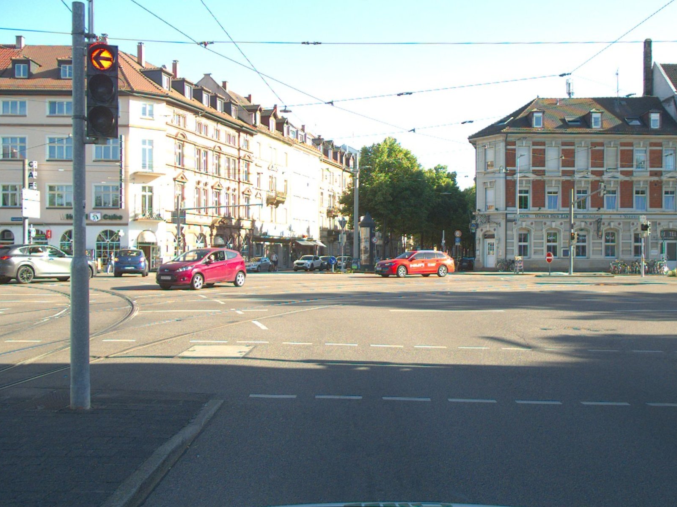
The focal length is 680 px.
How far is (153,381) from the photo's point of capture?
7.59 meters

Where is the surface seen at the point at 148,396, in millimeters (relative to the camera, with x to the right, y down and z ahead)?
(-1880, 1348, 6851)

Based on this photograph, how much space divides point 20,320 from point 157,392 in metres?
8.72

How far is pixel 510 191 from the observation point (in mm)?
57440

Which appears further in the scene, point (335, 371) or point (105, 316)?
point (105, 316)

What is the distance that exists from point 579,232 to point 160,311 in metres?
48.2

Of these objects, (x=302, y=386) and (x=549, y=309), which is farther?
(x=549, y=309)

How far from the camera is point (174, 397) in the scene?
684 centimetres

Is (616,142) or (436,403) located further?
(616,142)

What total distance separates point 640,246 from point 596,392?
5513cm

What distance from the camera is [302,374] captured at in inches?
322

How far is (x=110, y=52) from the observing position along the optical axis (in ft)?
20.3

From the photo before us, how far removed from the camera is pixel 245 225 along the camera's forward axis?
74579 millimetres

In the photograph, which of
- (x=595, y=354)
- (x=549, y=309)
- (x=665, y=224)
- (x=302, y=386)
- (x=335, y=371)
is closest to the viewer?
(x=302, y=386)

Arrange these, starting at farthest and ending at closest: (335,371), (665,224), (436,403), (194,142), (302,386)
1. (194,142)
2. (665,224)
3. (335,371)
4. (302,386)
5. (436,403)

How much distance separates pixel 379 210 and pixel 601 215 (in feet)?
72.5

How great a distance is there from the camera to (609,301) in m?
19.9

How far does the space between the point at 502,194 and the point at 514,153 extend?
3.50 m

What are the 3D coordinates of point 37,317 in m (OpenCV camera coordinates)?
(-6.40, 1.30, 14.77)

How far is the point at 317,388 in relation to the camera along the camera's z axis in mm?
7404

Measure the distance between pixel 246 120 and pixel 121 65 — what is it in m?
72.4

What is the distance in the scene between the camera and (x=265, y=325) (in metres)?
12.9

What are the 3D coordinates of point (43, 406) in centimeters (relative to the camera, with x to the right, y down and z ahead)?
(-270, 133, 637)
